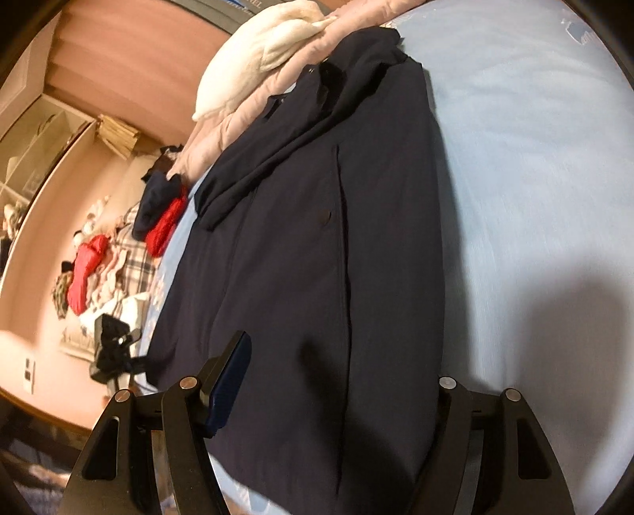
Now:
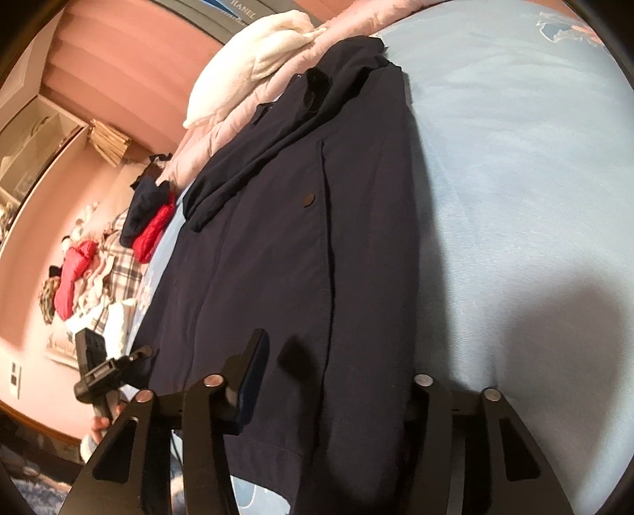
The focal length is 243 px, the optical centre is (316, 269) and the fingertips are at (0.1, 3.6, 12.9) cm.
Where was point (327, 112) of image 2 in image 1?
[342, 111]
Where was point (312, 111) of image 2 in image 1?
[326, 109]
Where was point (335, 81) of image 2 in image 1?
[350, 76]
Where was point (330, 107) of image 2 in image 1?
[345, 105]
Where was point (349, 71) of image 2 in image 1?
[365, 66]
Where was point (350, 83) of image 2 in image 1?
[366, 80]
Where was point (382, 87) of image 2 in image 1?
[401, 86]
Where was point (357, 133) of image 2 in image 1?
[374, 134]
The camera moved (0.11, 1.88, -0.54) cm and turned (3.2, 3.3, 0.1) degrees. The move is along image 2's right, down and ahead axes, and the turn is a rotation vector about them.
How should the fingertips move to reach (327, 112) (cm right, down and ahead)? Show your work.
In image 1: (342, 111)
Lens distortion: large, but it has little effect on this depth
Without the rotation = (342, 111) rotated by (-3.2, -3.3, -0.1) degrees = (327, 130)
Disparity in y = 130 - 112 = 18 px
Pixels from centre = 130 - 269 = -139 px
Depth = (focal length * move down - pixels from centre * move ahead) / disparity = (243 * 1.88 - (-139) * (-0.54)) / 18 = (456.84 - 75.06) / 18 = 381.78 / 18 = 21.2 cm
Right of the camera ≈ 1.0 cm
Down from the camera ≈ -16.2 cm
From the fingertips = (right, down, depth) - fingertips = (1.0, -16.2, 21.2) - (0.1, 3.6, 12.9) = (0.9, -19.8, 8.3) cm
Would the fingertips close on that exact spot? no
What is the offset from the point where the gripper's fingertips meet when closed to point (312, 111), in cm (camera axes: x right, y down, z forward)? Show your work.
In image 1: (326, 109)
Lens distortion: large, but it has little effect on this depth
Without the rotation = (326, 109) rotated by (-3.2, -3.3, -0.1) degrees = (312, 128)
Disparity in y = 128 - 111 = 17 px
Pixels from centre = 128 - 269 = -141 px
Depth = (focal length * move down - pixels from centre * move ahead) / disparity = (243 * 1.88 - (-141) * (-0.54)) / 17 = (456.84 - 76.14) / 17 = 380.7 / 17 = 22.4 cm
Right of the camera ≈ -0.5 cm
Down from the camera ≈ -17.3 cm
From the fingertips = (right, down, depth) - fingertips = (-0.5, -17.3, 22.4) - (0.1, 3.6, 12.9) = (-0.6, -20.9, 9.5) cm
Would the fingertips close on that exact spot? no
